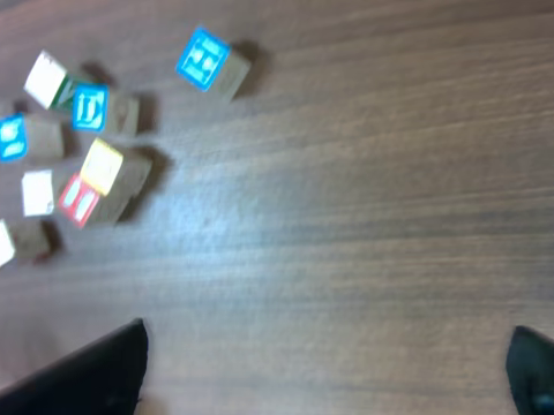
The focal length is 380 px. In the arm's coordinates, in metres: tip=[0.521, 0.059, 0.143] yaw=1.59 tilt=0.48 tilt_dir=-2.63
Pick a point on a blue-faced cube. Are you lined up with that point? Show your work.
Blue-faced cube: pixel (91, 93)
Spot straight below the gripper: (384, 259)
Offset right in the picture ~ -0.203 m
Offset up in the picture ~ 0.112 m
Picture right, in the arm's axes = (cos(yaw), sin(yaw)) = (cos(1.59), sin(1.59)) = (-0.019, 1.000)
Picture up, in the arm's axes = (-sin(yaw), cos(yaw)) = (-1.000, -0.019)
Move = offset right * picture right + offset up * picture up = -0.203 * (-0.019, 1.000) + 0.112 * (-1.000, -0.019) = (-0.108, -0.205) m
New position = tip + move = (0.521, 0.059) + (-0.108, -0.205) = (0.413, -0.146) m
Length of the move = sqrt((-0.108)**2 + (-0.205)**2) = 0.232 m
Lined up (within 0.02 m)? 0.232 >= 0.02, so no
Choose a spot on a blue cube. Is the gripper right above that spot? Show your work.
Blue cube: pixel (207, 52)
Spot straight below the gripper: (384, 259)
Offset right in the picture ~ -0.111 m
Offset up in the picture ~ 0.131 m
Picture right, in the arm's axes = (cos(yaw), sin(yaw)) = (cos(1.59), sin(1.59)) = (-0.019, 1.000)
Picture up, in the arm's axes = (-sin(yaw), cos(yaw)) = (-1.000, -0.019)
Move = offset right * picture right + offset up * picture up = -0.111 * (-0.019, 1.000) + 0.131 * (-1.000, -0.019) = (-0.129, -0.113) m
New position = tip + move = (0.521, 0.059) + (-0.129, -0.113) = (0.392, -0.054) m
Length of the move = sqrt((-0.129)**2 + (-0.113)**2) = 0.171 m
Lined up (within 0.02 m)? 0.171 >= 0.02, so no
